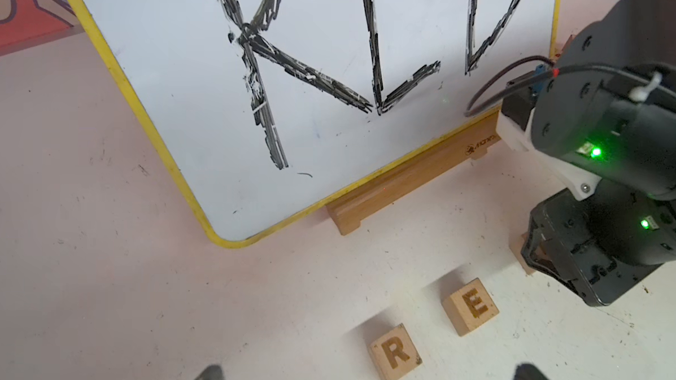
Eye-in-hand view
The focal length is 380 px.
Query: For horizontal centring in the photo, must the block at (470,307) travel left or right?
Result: Left.
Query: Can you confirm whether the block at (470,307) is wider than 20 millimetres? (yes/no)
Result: Yes.
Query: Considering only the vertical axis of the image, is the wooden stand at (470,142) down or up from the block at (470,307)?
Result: Up.
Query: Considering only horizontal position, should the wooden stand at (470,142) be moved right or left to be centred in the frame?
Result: Left.
